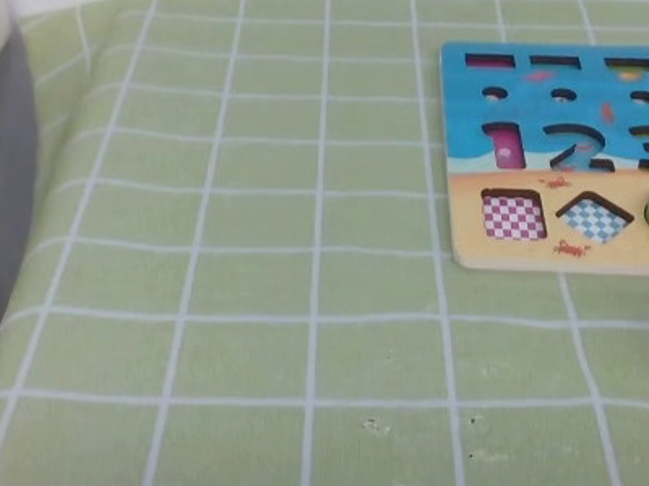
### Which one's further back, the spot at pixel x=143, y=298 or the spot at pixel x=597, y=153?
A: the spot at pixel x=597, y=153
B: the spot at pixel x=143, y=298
A: the spot at pixel x=597, y=153

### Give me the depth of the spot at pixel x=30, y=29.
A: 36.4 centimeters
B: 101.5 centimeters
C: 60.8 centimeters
C: 60.8 centimeters

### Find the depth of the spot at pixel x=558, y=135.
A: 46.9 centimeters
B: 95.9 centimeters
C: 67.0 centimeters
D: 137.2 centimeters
A: 46.9 centimeters

